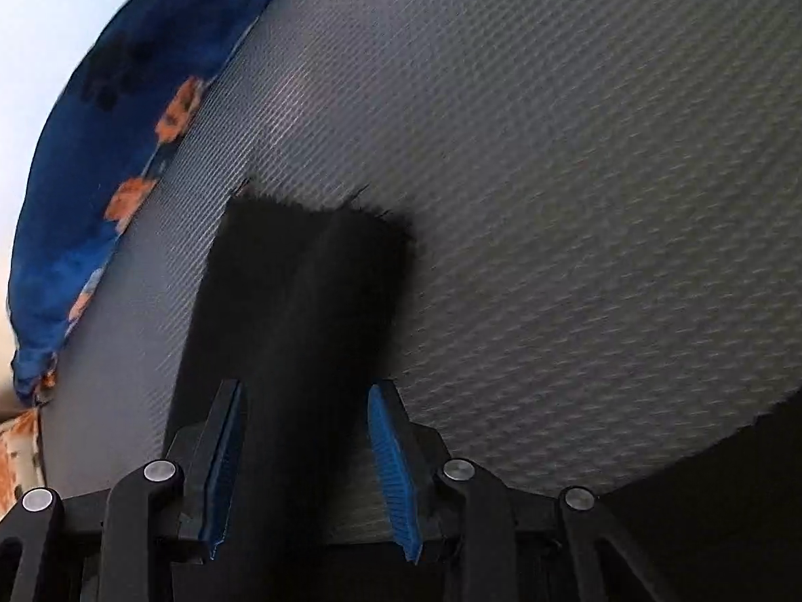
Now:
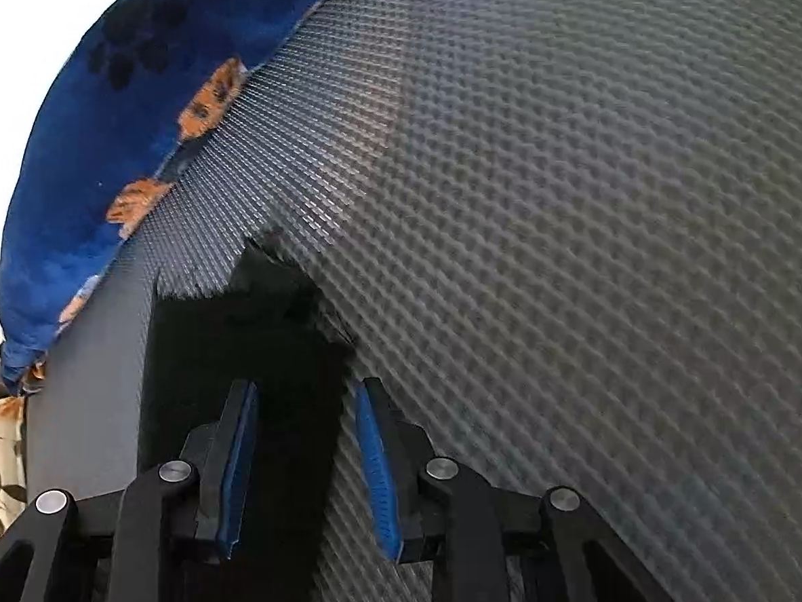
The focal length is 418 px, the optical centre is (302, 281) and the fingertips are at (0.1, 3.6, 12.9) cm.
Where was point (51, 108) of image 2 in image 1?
[49, 139]
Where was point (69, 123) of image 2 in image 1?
[67, 145]
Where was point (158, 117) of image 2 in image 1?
[140, 129]
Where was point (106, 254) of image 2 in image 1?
[106, 249]
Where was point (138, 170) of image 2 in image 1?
[128, 172]
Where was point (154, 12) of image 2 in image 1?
[128, 54]
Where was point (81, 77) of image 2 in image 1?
[74, 107]
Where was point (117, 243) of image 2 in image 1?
[114, 238]
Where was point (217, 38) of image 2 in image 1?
[178, 65]
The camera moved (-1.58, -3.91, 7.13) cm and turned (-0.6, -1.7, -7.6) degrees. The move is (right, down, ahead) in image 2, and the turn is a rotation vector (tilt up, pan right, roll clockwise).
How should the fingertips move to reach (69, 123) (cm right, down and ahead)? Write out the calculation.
In image 1: (67, 145)
Lens distortion: too large to triangulate
Depth ≈ 23.3 cm
Right of the camera ≈ -15.6 cm
Down from the camera ≈ -10.6 cm
Offset = (right, down, depth) − fingertips = (-15.6, -10.6, 23.3) − (0.1, 3.6, 12.9) = (-15.7, -14.2, 10.4) cm
Between the fingers? no
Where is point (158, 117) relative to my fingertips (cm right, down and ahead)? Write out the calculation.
In image 1: (140, 129)
Lens distortion: too large to triangulate
Depth ≈ 22.4 cm
Right of the camera ≈ -8.5 cm
Down from the camera ≈ -9.7 cm
Offset = (right, down, depth) − fingertips = (-8.5, -9.7, 22.4) − (0.1, 3.6, 12.9) = (-8.6, -13.3, 9.5) cm
Between the fingers? no
